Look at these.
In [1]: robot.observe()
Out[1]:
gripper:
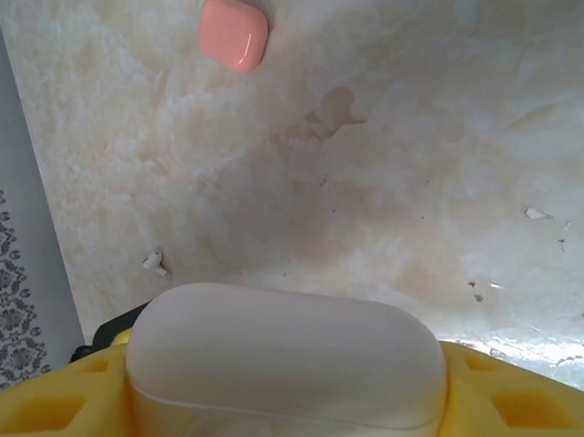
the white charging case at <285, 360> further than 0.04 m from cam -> yes
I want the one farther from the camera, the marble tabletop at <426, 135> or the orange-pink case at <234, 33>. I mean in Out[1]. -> the orange-pink case
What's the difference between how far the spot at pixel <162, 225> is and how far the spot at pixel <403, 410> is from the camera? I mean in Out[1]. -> around 0.355 m
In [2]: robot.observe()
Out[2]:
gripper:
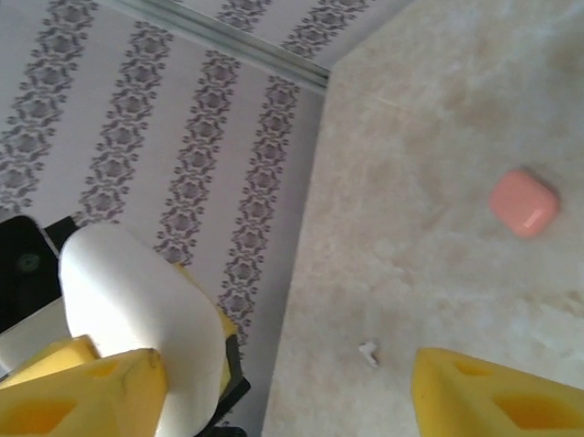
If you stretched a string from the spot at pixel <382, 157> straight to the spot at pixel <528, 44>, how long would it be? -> around 0.229 m
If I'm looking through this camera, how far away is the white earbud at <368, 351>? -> around 0.516 m
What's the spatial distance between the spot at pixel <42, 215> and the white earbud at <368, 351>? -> around 0.537 m
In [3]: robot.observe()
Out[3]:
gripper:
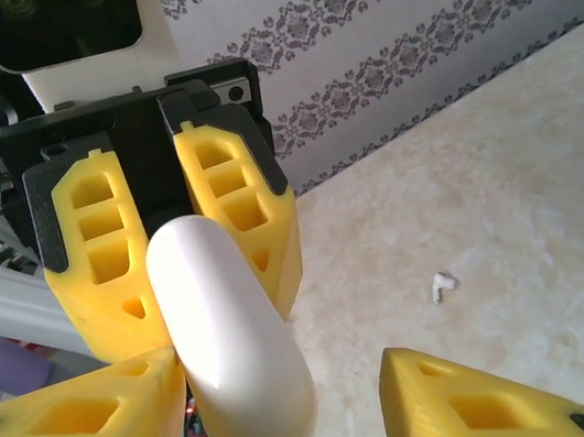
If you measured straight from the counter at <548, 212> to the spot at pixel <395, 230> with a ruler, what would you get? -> around 0.167 m
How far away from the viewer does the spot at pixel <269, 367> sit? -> around 0.080 m
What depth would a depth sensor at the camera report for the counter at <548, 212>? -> around 0.451 m
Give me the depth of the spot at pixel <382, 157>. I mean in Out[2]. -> around 0.606 m
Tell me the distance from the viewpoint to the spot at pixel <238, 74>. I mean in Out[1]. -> around 0.320 m
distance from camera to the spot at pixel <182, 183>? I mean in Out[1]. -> around 0.394 m
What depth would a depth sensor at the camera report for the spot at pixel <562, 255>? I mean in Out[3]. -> around 0.416 m
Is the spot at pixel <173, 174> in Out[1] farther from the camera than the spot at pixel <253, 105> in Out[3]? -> yes
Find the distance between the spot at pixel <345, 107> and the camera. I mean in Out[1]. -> around 0.268 m
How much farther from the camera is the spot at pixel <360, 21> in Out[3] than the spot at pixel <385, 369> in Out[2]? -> 0.110 m
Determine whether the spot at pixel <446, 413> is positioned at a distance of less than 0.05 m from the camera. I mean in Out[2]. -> no
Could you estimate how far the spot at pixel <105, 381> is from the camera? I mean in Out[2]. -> around 0.075 m
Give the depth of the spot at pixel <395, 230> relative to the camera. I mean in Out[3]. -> around 0.544 m
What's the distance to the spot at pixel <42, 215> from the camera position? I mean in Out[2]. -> around 0.677 m
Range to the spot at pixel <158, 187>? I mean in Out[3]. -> around 0.157 m
